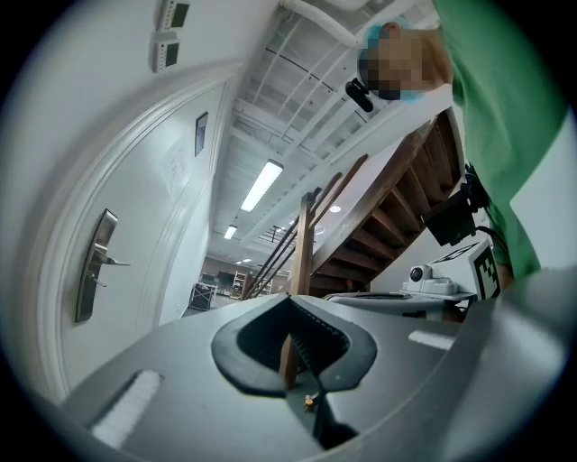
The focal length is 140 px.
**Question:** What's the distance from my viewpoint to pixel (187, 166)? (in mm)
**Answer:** 650 mm.

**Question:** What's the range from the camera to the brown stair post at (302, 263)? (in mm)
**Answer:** 1372 mm.

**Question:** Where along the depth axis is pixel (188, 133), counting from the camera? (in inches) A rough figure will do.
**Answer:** 19 in.

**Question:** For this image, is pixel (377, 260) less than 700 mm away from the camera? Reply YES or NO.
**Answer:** NO.

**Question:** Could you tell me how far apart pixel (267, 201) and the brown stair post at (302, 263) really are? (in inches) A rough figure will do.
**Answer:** 54 in.

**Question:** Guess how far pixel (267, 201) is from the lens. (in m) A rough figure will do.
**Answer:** 2.33 m.

